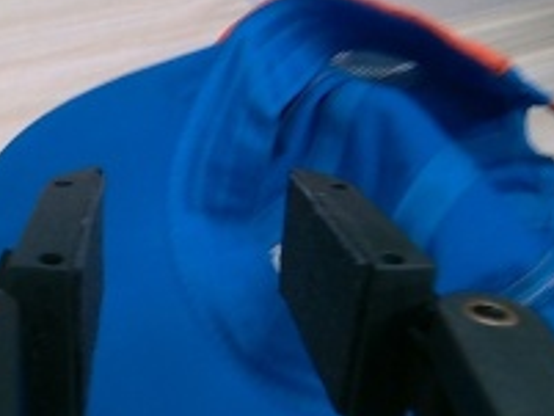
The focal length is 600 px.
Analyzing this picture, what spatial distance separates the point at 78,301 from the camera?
0.077m

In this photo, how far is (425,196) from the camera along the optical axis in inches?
7.66

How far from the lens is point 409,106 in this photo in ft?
0.726

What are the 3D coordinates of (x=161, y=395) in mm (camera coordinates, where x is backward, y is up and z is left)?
(-168, -54, 33)

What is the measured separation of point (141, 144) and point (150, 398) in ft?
0.254

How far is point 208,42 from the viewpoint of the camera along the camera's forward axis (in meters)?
0.276

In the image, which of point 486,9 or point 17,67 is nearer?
point 17,67

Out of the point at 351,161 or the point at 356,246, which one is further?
the point at 351,161

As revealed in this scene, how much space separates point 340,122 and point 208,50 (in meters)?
0.054

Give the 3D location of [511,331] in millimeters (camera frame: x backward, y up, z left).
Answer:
(-77, -15, -27)

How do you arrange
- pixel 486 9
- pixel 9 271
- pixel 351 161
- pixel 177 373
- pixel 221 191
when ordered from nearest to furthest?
pixel 9 271 → pixel 177 373 → pixel 221 191 → pixel 351 161 → pixel 486 9

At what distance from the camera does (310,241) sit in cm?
10.3

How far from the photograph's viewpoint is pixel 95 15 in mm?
271

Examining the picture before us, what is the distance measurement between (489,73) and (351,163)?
0.188 feet

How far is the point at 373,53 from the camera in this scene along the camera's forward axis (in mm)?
251

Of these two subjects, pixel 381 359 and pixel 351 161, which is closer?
pixel 381 359

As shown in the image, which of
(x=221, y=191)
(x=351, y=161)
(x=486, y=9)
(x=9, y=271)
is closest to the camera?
(x=9, y=271)

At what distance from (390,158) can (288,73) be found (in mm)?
45

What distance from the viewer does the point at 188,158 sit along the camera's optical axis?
195mm

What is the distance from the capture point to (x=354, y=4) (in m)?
0.222

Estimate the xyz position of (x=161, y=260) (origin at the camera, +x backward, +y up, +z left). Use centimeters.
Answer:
(-18.6, -1.7, 3.7)

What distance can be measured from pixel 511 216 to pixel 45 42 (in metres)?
0.195

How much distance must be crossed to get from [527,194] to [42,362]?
0.206 m
